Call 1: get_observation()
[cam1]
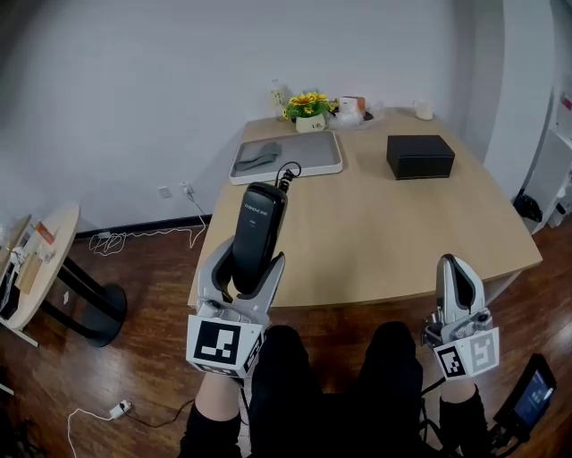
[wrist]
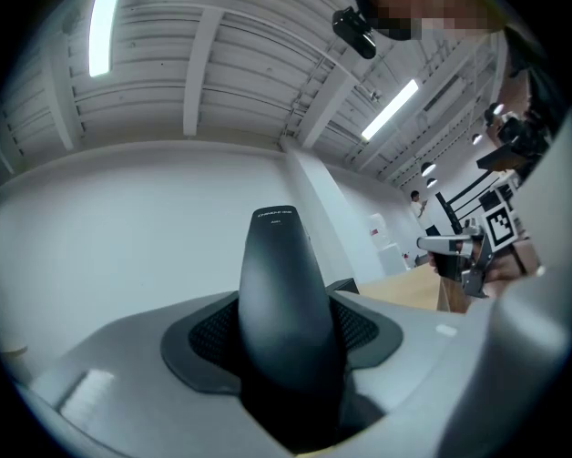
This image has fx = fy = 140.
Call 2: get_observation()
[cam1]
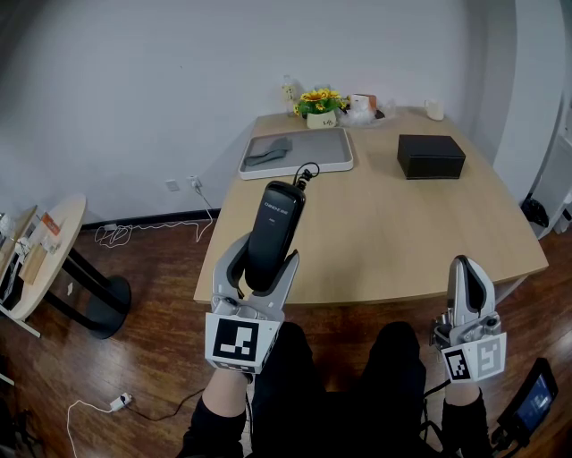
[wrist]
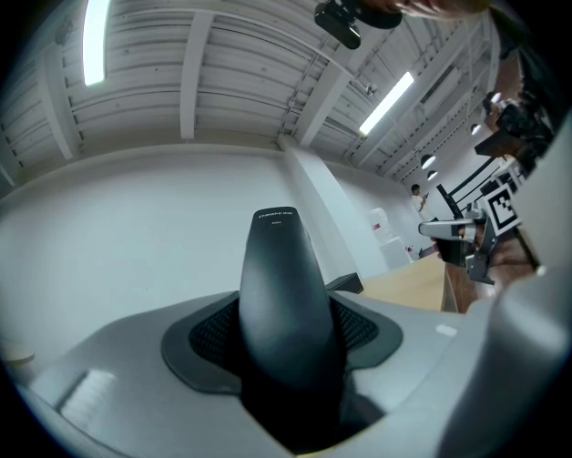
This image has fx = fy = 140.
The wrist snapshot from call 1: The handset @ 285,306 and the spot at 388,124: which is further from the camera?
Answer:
The spot at 388,124
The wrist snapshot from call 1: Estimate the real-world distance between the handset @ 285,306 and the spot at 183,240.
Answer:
3.7 ft
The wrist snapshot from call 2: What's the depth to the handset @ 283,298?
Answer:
0.3 ft
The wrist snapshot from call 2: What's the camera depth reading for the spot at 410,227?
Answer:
10.3 ft
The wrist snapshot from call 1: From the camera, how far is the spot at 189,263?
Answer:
2.8 ft
